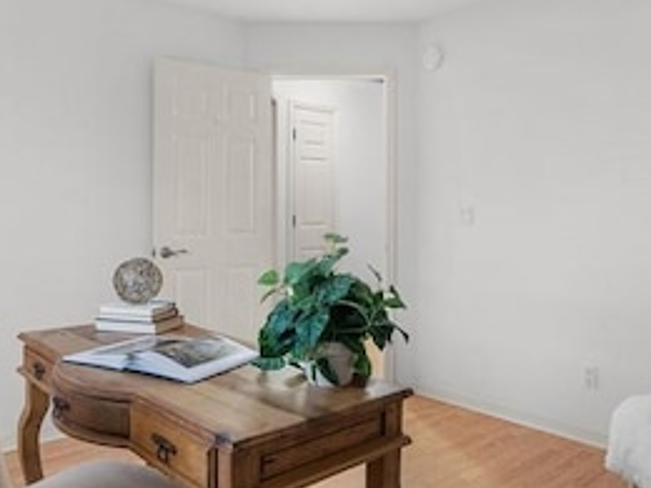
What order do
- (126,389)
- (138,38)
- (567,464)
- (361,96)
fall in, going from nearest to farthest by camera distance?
(126,389), (567,464), (138,38), (361,96)

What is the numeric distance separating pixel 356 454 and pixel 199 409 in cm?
36

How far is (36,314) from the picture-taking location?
133 inches

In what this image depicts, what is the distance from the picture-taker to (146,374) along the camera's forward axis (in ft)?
5.19

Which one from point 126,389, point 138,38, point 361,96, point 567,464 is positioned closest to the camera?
point 126,389

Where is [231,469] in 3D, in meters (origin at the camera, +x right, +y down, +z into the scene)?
(-0.17, 0.42, 1.20)

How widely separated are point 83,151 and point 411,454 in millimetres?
2361

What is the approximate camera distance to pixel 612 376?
3144 mm

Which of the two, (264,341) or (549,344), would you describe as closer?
(264,341)

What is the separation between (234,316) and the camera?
4080 millimetres

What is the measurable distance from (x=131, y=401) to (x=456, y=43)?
10.1ft

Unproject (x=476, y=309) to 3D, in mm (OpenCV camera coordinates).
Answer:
(931, 393, 3802)

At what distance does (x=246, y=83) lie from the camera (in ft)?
13.2

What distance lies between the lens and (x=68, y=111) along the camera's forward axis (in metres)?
3.42

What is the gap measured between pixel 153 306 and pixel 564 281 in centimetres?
222

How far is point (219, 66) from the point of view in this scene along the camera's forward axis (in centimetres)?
398

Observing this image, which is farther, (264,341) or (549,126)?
(549,126)

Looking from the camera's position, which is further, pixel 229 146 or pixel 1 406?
pixel 229 146

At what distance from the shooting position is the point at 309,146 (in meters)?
5.76

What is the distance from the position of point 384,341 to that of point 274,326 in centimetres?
26

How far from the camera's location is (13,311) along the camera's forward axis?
3.30m

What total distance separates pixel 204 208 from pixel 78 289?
85 cm

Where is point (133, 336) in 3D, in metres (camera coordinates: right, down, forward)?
(-0.59, 0.29, 2.03)
